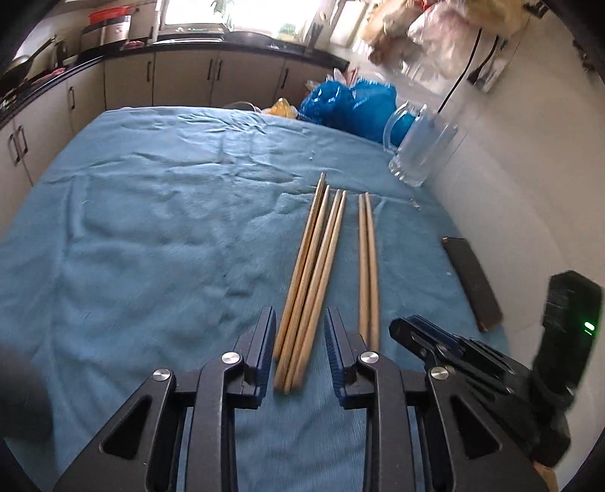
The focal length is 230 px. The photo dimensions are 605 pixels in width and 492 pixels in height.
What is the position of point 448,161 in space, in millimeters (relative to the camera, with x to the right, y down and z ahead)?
(390, -241, 489)

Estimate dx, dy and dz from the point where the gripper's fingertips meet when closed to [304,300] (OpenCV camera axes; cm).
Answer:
(0.4, 0.4, 5.7)

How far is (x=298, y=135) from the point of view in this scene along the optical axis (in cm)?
36.7

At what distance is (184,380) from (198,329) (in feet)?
0.297

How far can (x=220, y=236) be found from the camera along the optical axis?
0.654 ft

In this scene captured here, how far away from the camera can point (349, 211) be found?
27.8cm

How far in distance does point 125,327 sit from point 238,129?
0.322m

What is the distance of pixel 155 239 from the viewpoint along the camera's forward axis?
0.175 meters

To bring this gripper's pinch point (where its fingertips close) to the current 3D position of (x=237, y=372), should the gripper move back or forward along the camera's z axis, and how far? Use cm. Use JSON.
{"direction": "back", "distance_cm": 6.1}

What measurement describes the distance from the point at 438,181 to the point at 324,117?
37.3 centimetres

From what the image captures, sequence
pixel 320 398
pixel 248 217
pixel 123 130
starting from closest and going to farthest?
pixel 320 398
pixel 248 217
pixel 123 130

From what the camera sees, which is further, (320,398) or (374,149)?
(374,149)

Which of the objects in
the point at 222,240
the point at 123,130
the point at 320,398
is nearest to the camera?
the point at 320,398

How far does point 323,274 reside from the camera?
20.5 cm

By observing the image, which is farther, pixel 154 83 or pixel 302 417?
pixel 154 83

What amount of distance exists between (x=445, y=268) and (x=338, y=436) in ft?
0.849

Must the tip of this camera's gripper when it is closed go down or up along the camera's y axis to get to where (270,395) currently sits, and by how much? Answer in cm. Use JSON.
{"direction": "down", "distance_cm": 6.2}

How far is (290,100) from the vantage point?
1.124 metres

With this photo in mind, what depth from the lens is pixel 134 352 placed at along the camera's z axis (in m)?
0.119

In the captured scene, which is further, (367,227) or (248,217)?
(367,227)

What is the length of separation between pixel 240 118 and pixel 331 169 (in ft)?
0.616

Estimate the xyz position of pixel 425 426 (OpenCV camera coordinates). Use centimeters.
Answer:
(4.1, 5.7, 5.2)

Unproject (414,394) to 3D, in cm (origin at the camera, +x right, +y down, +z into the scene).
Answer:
(3.9, 4.9, 6.2)

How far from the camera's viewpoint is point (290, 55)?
0.902 metres

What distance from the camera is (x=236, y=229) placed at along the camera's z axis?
8.25 inches

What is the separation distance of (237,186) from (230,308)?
140 millimetres

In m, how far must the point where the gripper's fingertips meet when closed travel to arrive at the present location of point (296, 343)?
0.044
